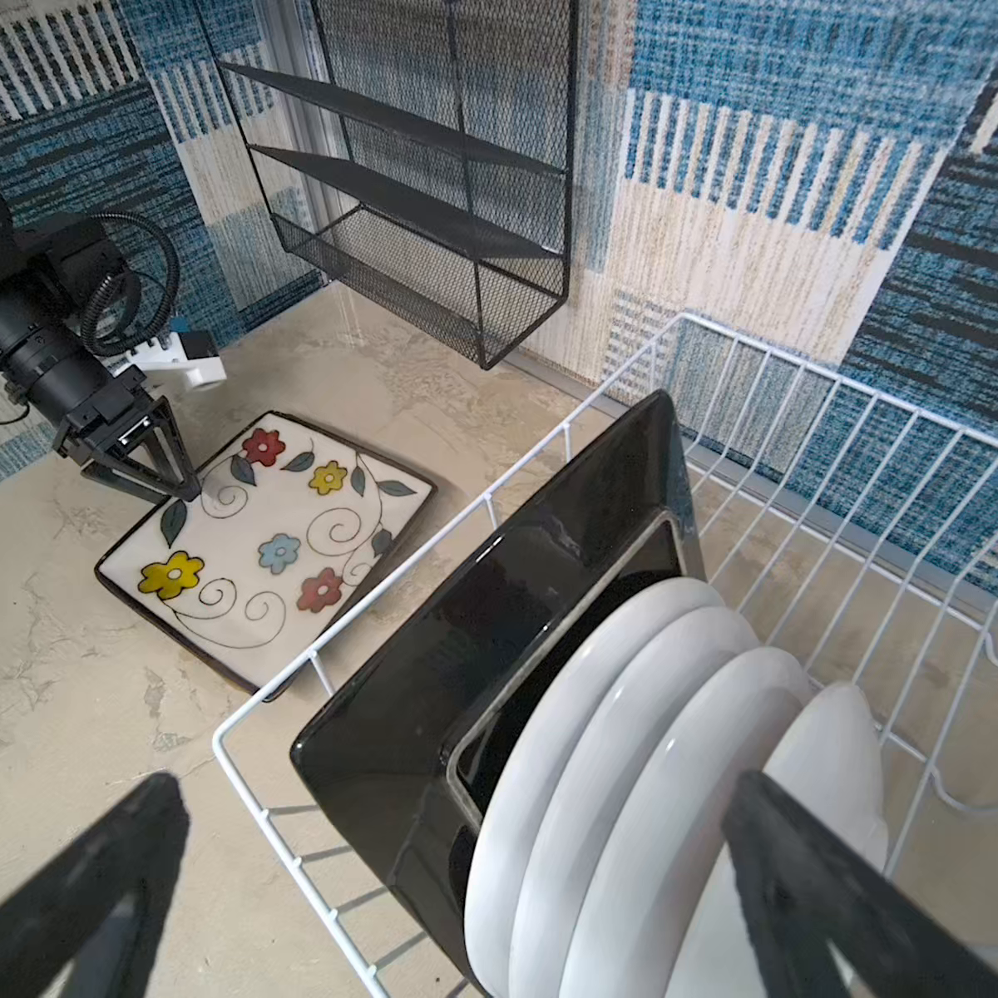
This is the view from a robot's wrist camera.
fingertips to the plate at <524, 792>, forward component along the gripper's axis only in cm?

7 centimetres

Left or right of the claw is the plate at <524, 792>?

right

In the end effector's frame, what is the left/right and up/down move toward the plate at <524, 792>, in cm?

3 centimetres right; 9 centimetres down

